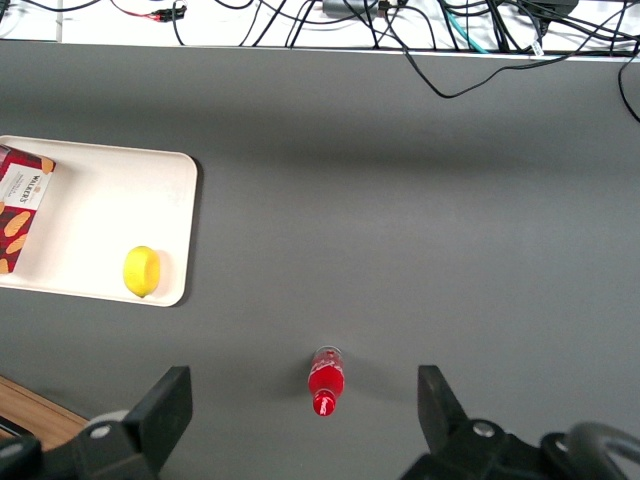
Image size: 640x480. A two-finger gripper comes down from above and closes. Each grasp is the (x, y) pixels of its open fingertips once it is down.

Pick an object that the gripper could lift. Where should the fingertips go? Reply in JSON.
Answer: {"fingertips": [[301, 383], [351, 405]]}

